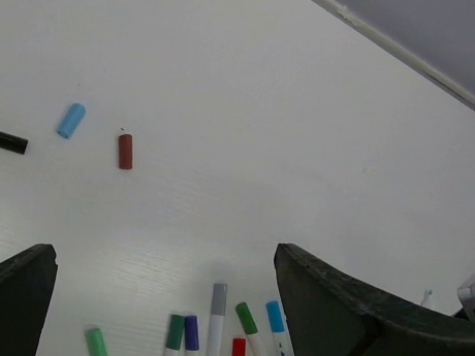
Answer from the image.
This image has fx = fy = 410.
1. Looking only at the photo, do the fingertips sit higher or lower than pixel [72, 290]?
Higher
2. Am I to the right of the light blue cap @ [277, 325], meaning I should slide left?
Nope
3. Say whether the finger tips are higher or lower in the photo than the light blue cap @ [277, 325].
Higher
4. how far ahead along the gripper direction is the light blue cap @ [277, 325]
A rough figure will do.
Approx. 0.08 meters
